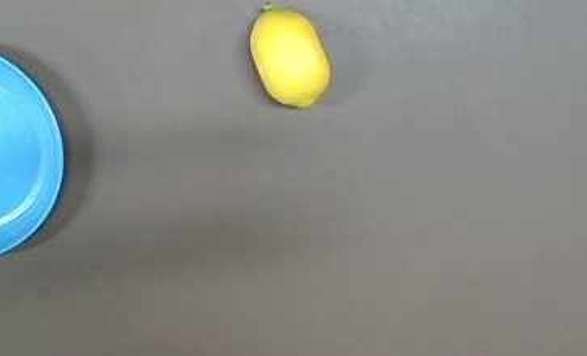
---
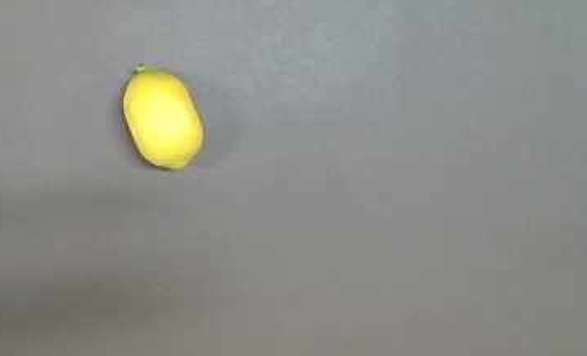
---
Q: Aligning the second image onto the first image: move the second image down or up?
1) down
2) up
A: 2)
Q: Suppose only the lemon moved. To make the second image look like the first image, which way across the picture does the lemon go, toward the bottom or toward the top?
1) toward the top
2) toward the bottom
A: 1)
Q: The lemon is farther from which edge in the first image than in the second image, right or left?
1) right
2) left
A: 2)
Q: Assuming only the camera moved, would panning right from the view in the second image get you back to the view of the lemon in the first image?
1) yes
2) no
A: 2)
